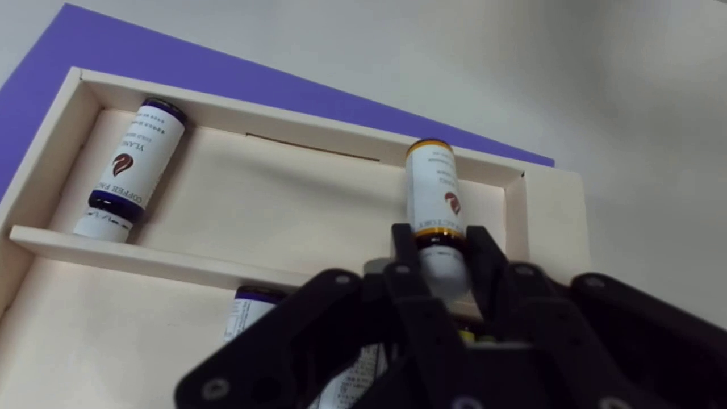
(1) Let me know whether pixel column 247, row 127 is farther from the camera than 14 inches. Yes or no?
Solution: No
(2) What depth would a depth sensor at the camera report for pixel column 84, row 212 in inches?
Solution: 7.7 inches
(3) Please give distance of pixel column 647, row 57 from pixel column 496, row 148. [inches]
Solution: 6.9 inches
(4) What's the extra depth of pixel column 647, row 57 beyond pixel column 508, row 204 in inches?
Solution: 3.4 inches
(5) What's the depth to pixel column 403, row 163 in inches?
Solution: 9.9 inches
